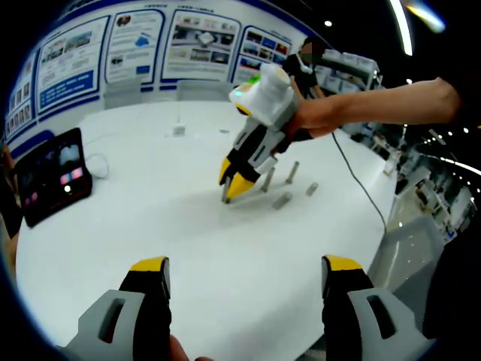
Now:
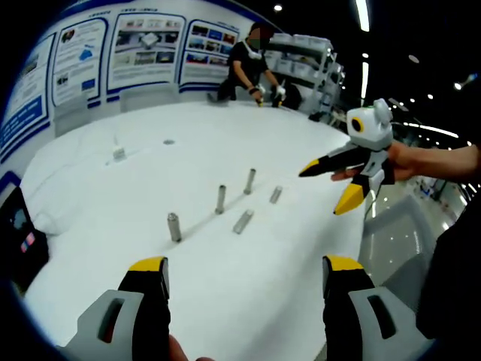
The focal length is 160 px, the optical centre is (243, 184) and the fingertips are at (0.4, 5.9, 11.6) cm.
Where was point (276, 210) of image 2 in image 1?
[311, 200]
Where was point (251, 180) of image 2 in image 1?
[293, 172]
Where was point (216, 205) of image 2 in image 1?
[263, 184]
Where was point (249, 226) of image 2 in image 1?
[286, 206]
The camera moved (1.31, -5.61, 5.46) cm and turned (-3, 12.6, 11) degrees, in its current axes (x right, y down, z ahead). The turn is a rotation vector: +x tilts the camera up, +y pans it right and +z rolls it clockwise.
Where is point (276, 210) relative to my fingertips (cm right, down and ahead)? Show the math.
In image 1: (311, 200)
Lens distortion: small
Corrected for the turn = (311, 200) rotated by (3, -12.6, -11) degrees = (273, 182)
Disparity in y = 182 - 210 = -28 px
Pixels from centre = 182 - 184 = -2 px
Depth = (focal length * move down - pixels from centre * move ahead) / disparity = (160 * (-5.61) - (-2) * 5.46) / (-28) = (-897.6 - (-10.92)) / (-28) = -886.68 / (-28) = 31.7 cm
Right of the camera ≈ 6.9 cm
Down from the camera ≈ 5.3 cm
From the fingertips = (right, down, depth) - fingertips = (6.9, 5.3, 31.7) - (0.4, 5.9, 11.6) = (6.5, -0.6, 20.1) cm
Would closing now pinch that exact spot? no
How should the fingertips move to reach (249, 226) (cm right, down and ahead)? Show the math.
In image 1: (286, 206)
Lens distortion: small
Corrected for the turn = (286, 206) rotated by (3, -12.6, -11) degrees = (252, 192)
Disparity in y = 192 - 226 = -34 px
Pixels from centre = 192 - 184 = 8 px
Depth = (focal length * move down - pixels from centre * move ahead) / disparity = (160 * (-5.61) - 8 * 5.46) / (-34) = (-897.6 - 43.68) / (-34) = -941.28 / (-34) = 27.7 cm
Right of the camera ≈ 1.1 cm
Down from the camera ≈ 7.6 cm
From the fingertips = (right, down, depth) - fingertips = (1.1, 7.6, 27.7) - (0.4, 5.9, 11.6) = (0.7, 1.7, 16.1) cm
Would closing now pinch that exact spot? no
